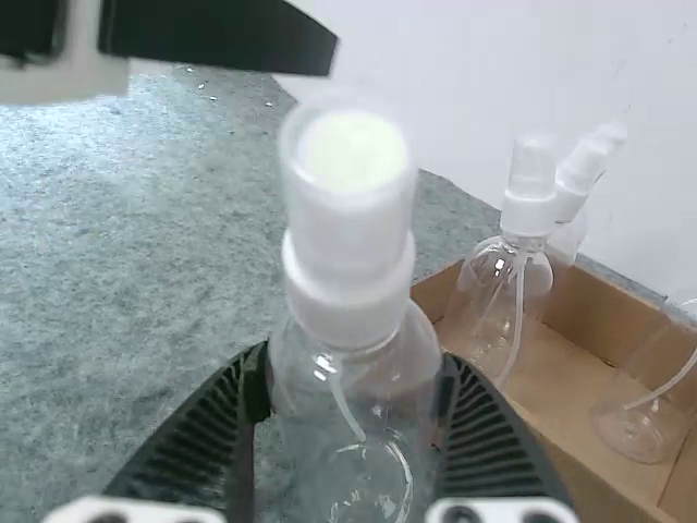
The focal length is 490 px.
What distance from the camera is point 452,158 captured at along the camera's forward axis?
1.829ft

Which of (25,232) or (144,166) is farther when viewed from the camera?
(144,166)

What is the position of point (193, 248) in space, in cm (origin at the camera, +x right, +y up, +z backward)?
(-12.2, 1.0, -36.3)

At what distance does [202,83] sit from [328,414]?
670 millimetres

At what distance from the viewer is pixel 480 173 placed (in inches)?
21.17

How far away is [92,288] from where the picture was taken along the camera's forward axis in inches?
12.14

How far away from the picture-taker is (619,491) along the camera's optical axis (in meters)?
0.19

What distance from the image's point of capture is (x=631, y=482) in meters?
0.26

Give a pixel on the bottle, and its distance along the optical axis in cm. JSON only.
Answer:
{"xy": [349, 381], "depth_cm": 10.9}

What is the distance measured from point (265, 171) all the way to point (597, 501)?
402mm

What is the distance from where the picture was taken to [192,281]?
0.33 m

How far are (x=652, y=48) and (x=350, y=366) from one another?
1.386 ft

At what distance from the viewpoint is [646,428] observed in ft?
0.96

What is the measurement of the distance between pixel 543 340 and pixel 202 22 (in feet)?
1.01

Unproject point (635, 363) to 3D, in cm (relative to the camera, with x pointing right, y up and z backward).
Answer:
(17.9, -6.5, -31.9)

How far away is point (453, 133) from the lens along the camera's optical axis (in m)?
0.55

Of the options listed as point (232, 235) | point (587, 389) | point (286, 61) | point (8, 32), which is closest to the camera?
point (8, 32)
